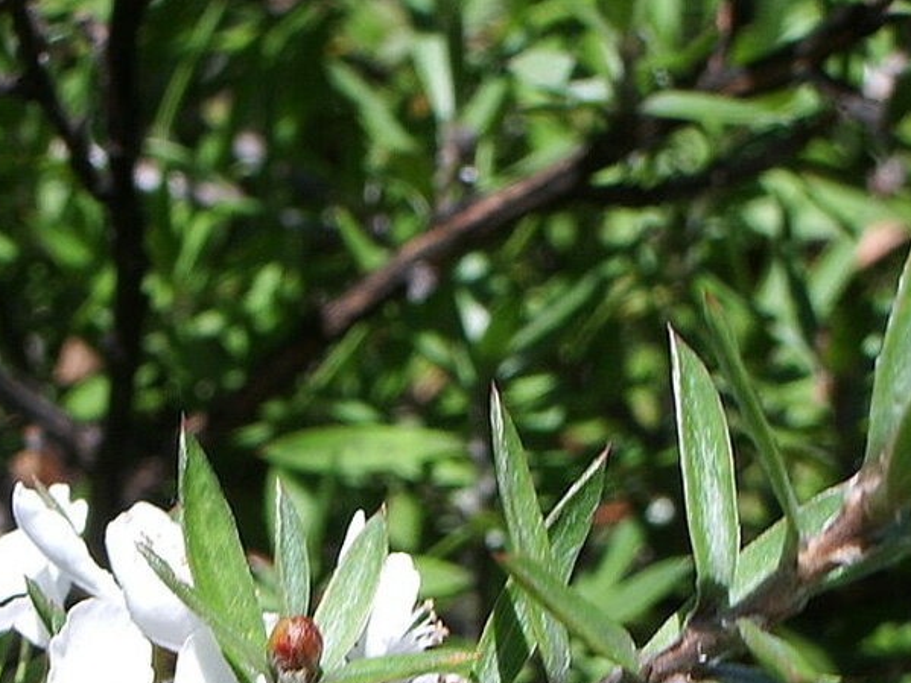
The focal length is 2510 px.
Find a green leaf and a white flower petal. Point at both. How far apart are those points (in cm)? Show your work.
Green leaf: pixel (525, 534), depth ≈ 12.0 cm
White flower petal: pixel (145, 577), depth ≈ 12.2 cm
Difference across the image ≈ 1.8 cm
Depth difference = 12.2 − 12.0 = 0.2 cm
Straight-line distance = √(difference across the image² + depth difference²) = √(1.8² + 0.2²) = 1.8 cm
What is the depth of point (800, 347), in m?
0.196
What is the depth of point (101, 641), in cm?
12.3
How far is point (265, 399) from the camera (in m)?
0.195
